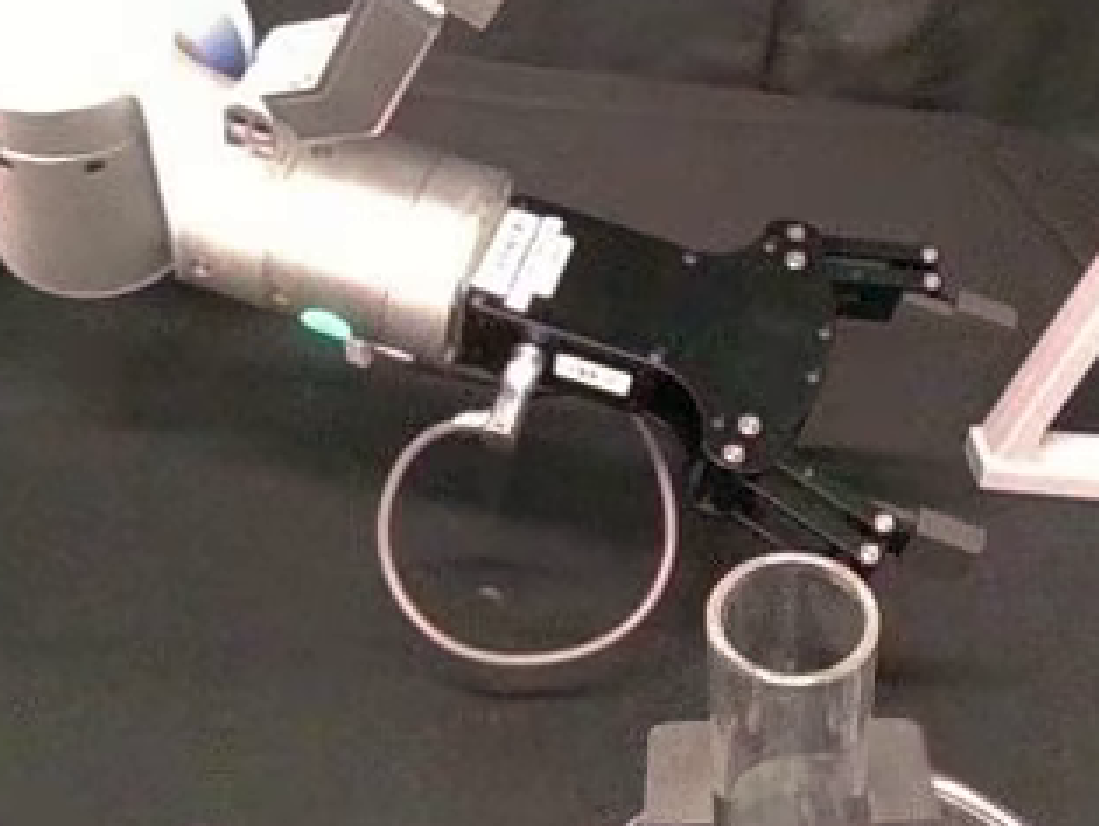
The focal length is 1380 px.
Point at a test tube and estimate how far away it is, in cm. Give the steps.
Location: (789, 614)
Opposite edges: (715, 798), (866, 798)
Span in the image = 866 - 715 = 151 px
Real span ≈ 1.6 cm
Depth = focal length × real span / span in the image = 1380 × 1.6 / 151 = 14.6 cm
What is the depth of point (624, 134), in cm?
74.6
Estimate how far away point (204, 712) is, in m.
0.38
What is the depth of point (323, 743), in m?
0.38
